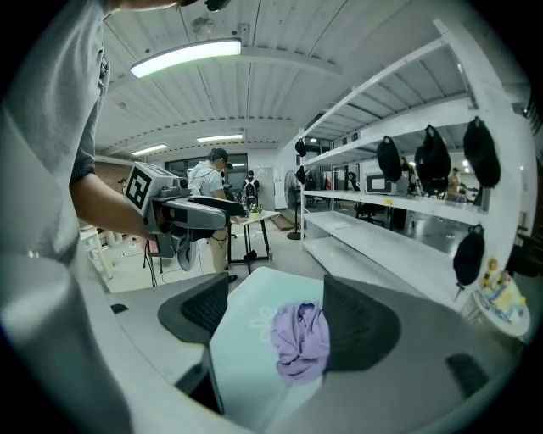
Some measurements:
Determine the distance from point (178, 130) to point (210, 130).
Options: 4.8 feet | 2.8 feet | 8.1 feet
2.8 feet
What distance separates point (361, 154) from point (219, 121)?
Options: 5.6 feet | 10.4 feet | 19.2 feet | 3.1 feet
10.4 feet
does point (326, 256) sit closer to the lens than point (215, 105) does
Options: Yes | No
Yes
